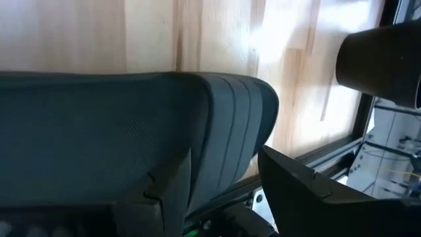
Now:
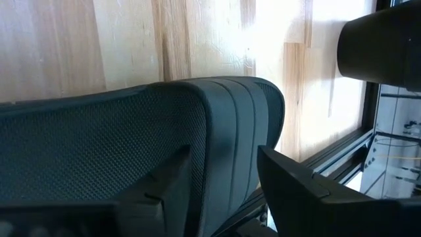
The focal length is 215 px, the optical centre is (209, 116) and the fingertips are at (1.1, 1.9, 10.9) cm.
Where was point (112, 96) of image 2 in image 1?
[130, 78]
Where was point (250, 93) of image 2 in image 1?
[249, 93]
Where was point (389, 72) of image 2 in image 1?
[383, 86]
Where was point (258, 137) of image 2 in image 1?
[249, 133]
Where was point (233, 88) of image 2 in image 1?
[235, 86]
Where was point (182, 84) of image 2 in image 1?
[194, 77]
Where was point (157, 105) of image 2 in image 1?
[168, 93]
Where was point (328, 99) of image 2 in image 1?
[323, 104]
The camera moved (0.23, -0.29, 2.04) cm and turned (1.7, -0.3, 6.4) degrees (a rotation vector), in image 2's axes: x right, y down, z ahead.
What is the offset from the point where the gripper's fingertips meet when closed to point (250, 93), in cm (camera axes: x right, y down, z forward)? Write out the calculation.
Match in image 1: (249, 93)
Lens distortion: small
Without the rotation = (249, 93) rotated by (-1.7, 0.3, -6.4) degrees = (248, 95)
Parallax in x = 248 − 250 = -2 px, too small to triangulate
Depth ≈ 13.9 cm
Right of the camera = (x − centre x) × depth / focal length = (250 − 209) × 13.9 / 215 = 2.7 cm
Down from the camera = (y − centre y) × depth / focal length = (93 − 116) × 13.9 / 215 = -1.5 cm
Offset = (right, down, depth) − fingertips = (2.7, -1.5, 13.9) − (1.1, 1.9, 10.9) = (1.6, -3.4, 3.0) cm
Between the fingers? no
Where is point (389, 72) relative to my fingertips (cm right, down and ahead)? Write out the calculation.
Match in image 1: (383, 86)
Lens distortion: small
Without the rotation = (383, 86) rotated by (-1.7, 0.3, -6.4) degrees = (380, 73)
Parallax in x = 380 − 389 = -9 px, too small to triangulate
Depth ≈ 26.0 cm
Right of the camera ≈ 22.1 cm
Down from the camera ≈ -5.4 cm
Offset = (right, down, depth) − fingertips = (22.1, -5.4, 26.0) − (1.1, 1.9, 10.9) = (21.0, -7.3, 15.1) cm
Between the fingers? no
